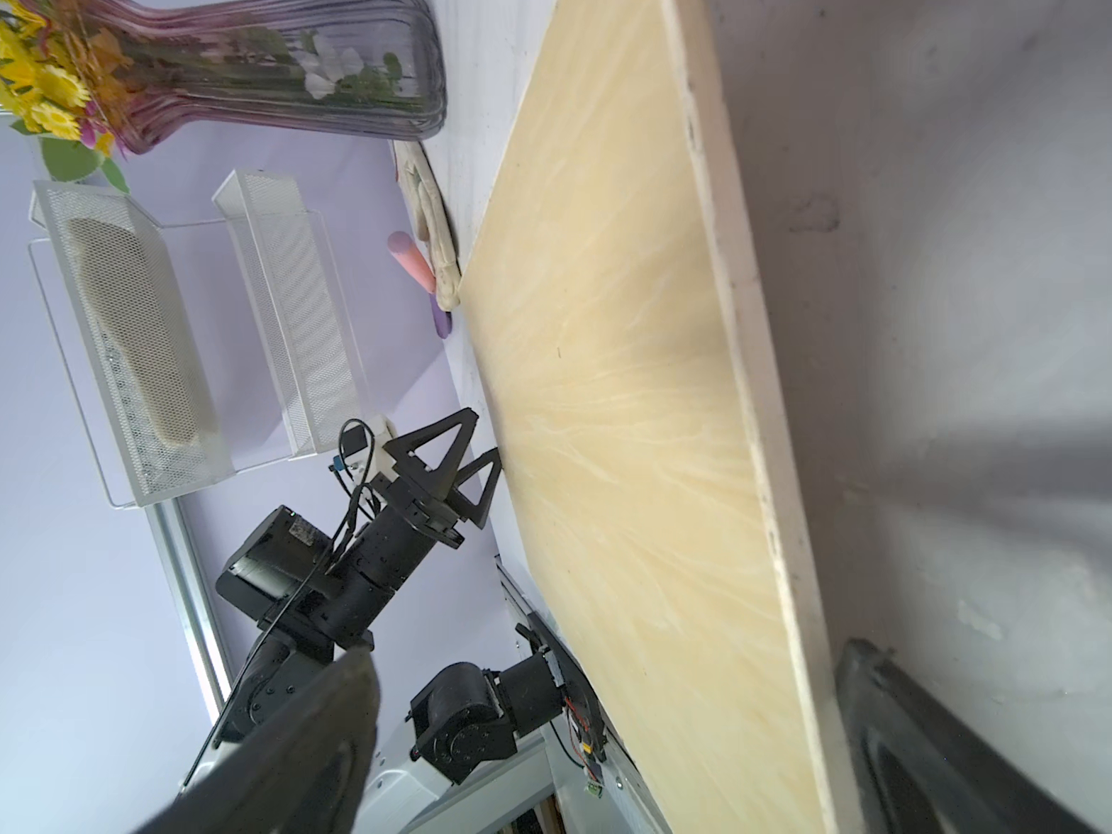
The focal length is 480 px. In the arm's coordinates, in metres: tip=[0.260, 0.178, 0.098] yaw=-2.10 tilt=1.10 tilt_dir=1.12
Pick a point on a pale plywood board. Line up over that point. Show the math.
Pale plywood board: pixel (610, 288)
Where the gripper would land: (743, 597)
Offset right in the image ≈ -0.065 m
Offset up in the image ≈ 0.049 m
Image right, in the arm's axes = (cos(yaw), sin(yaw)) = (cos(-2.10), sin(-2.10)) = (-0.505, -0.863)
Image up, in the arm's axes = (-sin(yaw), cos(yaw)) = (0.863, -0.505)
Move = offset right · image right + offset up · image up = -0.065 · (-0.505, -0.863) + 0.049 · (0.863, -0.505) = (0.075, 0.031) m
New position = tip + move = (0.260, 0.178) + (0.075, 0.031) = (0.335, 0.209) m
Distance to move = √(0.075² + 0.031²) = 0.081 m
Lined up before moving (within 0.02 m)? 0.081 ≥ 0.02, so no
